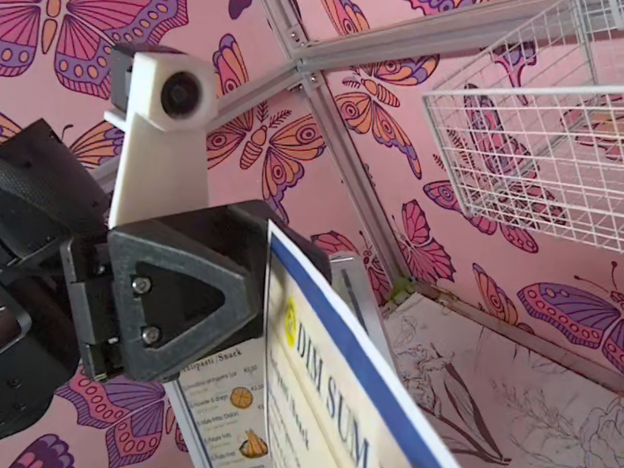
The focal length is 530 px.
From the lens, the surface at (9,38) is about 69.4 cm away.
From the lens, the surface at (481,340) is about 71.8 cm away.
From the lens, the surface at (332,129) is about 85.6 cm away.
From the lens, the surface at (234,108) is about 78.1 cm away.
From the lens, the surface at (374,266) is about 95.8 cm away.
